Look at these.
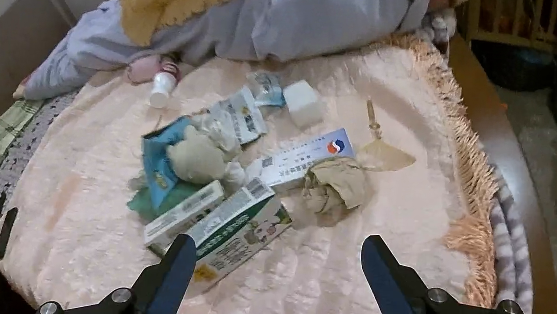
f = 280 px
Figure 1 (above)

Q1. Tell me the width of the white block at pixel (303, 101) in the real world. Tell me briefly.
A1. Probably around 41 mm.

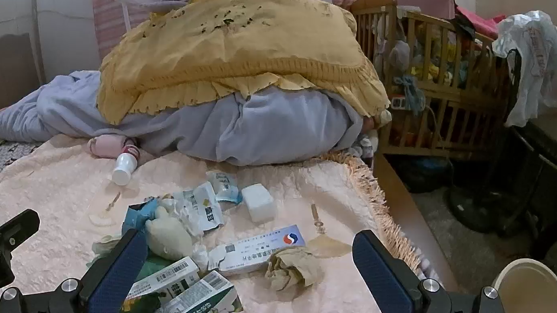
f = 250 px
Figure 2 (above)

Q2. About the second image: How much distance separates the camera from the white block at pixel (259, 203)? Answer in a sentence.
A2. The camera is 352 mm from the white block at pixel (259, 203).

